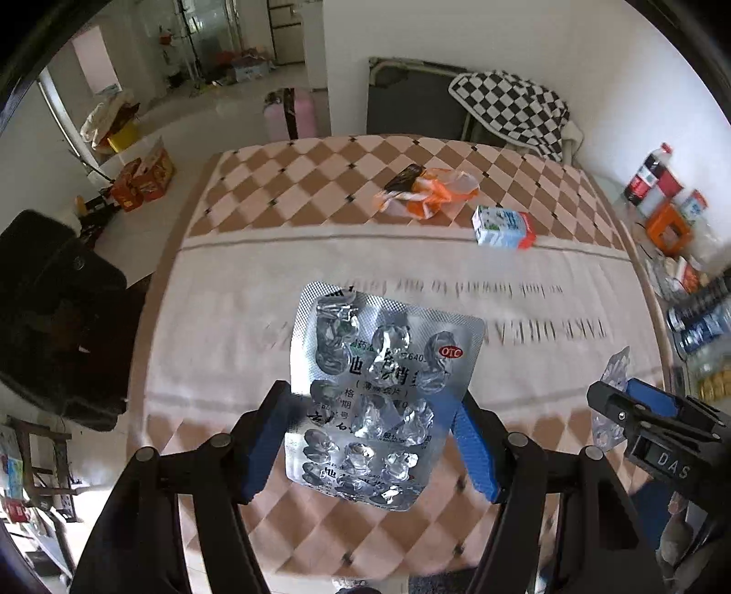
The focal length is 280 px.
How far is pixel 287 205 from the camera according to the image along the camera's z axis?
0.390 meters

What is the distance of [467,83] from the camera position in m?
0.701

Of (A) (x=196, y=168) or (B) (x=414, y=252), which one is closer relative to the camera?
(B) (x=414, y=252)

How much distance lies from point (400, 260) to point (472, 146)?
333 mm

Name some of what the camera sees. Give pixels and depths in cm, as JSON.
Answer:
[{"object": "crumpled silver blister pack", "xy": [379, 393], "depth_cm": 11.0}, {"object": "table", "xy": [229, 302], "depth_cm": 32.5}, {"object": "checkered blanket", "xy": [507, 105], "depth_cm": 71.8}, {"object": "small milk carton", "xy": [503, 226], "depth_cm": 34.0}, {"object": "orange wrapper", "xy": [425, 192], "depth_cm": 34.5}]

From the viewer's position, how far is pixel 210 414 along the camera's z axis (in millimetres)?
269

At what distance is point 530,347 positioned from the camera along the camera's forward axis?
30.3cm

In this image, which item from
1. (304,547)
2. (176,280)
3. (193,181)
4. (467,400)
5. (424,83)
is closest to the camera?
(467,400)

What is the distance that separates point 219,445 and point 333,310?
64 mm

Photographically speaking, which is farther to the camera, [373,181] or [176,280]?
[373,181]

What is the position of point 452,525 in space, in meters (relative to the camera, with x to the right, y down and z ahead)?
(0.090, 0.228, 0.224)

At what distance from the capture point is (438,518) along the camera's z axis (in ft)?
0.749

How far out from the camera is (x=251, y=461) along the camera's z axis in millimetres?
67

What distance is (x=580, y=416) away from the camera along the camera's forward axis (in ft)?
0.871

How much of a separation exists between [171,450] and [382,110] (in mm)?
1214

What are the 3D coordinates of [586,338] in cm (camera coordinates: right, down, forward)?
(31.1, 3.8, 30.7)

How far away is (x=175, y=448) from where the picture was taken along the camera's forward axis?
0.814ft

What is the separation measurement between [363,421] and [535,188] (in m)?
0.530
